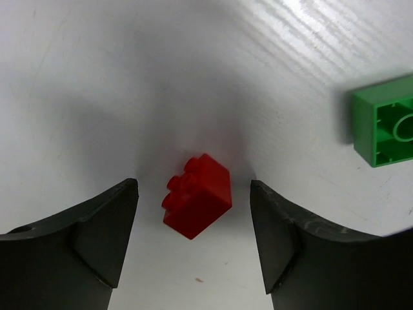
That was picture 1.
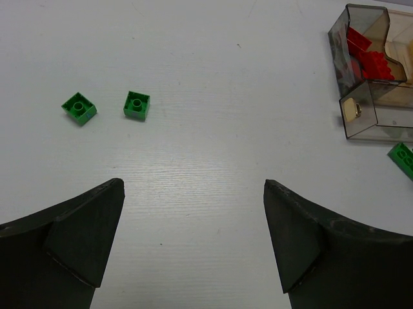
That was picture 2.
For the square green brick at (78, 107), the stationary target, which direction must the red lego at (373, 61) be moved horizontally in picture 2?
left
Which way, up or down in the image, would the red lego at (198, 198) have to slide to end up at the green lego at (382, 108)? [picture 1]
up
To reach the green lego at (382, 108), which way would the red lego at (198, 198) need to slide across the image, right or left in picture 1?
right
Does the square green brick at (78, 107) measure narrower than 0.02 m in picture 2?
no
